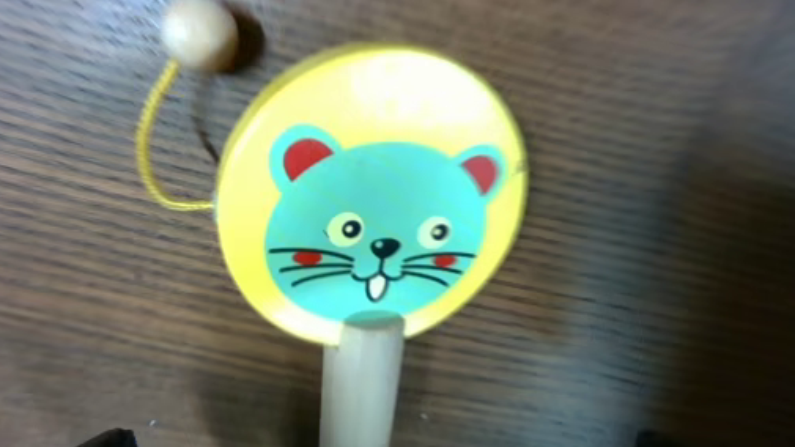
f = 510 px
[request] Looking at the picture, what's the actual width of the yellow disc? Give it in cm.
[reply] ~4.9 centimetres
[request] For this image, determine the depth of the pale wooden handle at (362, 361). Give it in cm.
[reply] ~9.2 centimetres
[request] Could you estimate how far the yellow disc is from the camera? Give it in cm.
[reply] ~7.8 centimetres
